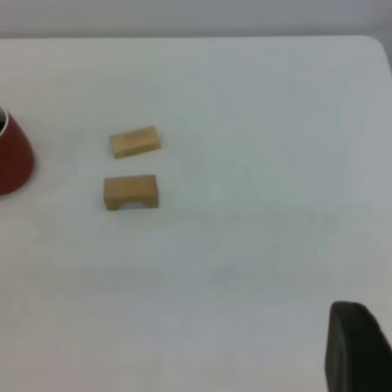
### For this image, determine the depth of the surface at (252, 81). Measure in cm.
71.8 cm

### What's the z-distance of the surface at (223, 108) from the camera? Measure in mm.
687 mm

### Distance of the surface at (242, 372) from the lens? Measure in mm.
479 mm

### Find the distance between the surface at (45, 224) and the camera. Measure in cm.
58.0 cm

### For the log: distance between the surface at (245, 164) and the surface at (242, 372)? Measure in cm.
26.0 cm

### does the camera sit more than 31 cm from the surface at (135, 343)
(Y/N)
Y

